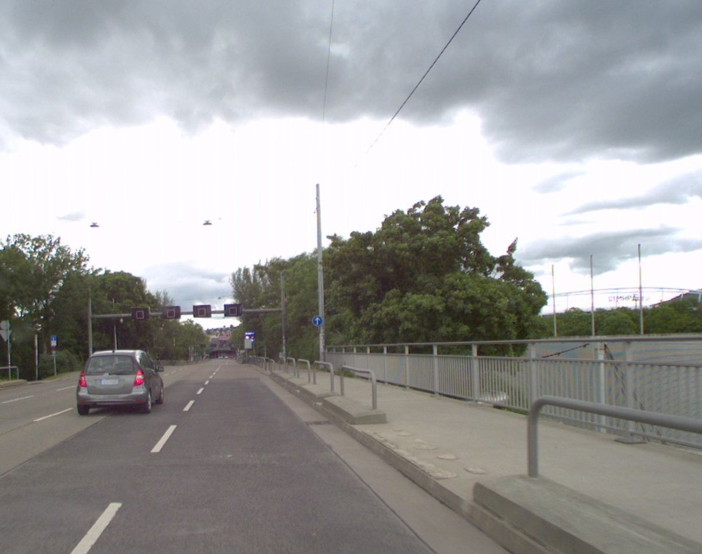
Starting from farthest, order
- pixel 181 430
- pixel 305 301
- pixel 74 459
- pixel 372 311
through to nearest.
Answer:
pixel 305 301 → pixel 372 311 → pixel 181 430 → pixel 74 459

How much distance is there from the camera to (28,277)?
159 ft

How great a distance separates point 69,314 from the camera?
52.6m

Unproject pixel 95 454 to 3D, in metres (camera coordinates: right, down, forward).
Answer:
(-3.67, 2.51, 7.44)

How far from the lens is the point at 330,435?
9588 mm

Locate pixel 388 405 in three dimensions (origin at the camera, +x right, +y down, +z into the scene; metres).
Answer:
(0.76, 2.77, 12.56)

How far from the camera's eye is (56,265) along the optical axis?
50.2 metres

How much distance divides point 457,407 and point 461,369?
1259 millimetres

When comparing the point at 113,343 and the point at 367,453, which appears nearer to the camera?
the point at 367,453

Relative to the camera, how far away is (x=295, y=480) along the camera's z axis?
6.26m

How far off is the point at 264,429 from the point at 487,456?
4.57 m

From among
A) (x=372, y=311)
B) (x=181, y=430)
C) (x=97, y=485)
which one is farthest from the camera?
(x=372, y=311)

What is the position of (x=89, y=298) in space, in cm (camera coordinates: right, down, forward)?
(-2602, 190, 5283)

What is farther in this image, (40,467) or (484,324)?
(484,324)

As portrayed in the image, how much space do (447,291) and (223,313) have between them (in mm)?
33720

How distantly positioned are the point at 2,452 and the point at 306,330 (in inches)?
1554

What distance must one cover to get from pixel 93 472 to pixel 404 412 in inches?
252

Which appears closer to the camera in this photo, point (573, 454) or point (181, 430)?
point (573, 454)

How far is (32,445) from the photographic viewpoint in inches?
317

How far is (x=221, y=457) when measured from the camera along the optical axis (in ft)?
24.3

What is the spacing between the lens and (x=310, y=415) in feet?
40.3

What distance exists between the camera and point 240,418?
11.8 metres

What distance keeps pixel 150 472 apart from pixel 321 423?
4950 mm
